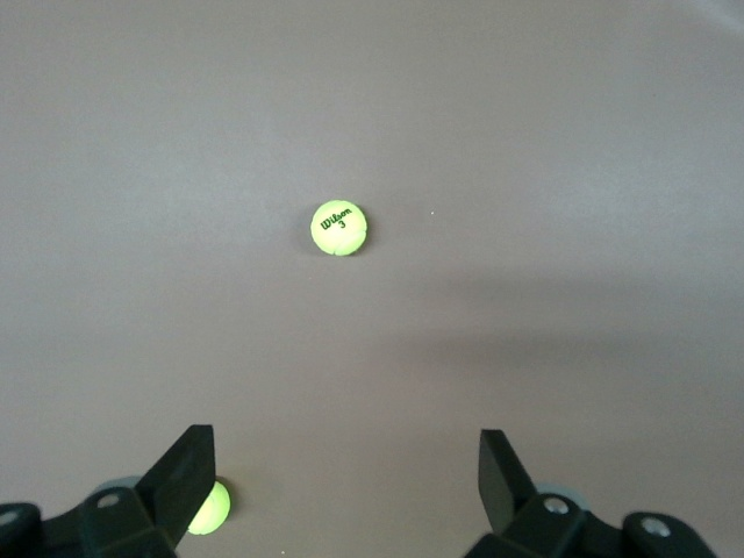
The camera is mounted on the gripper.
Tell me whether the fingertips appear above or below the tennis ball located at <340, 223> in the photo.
below
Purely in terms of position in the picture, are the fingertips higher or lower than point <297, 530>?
higher
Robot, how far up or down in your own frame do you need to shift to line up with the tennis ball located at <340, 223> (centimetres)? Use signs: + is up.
+10.1
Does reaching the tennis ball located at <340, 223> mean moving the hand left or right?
left
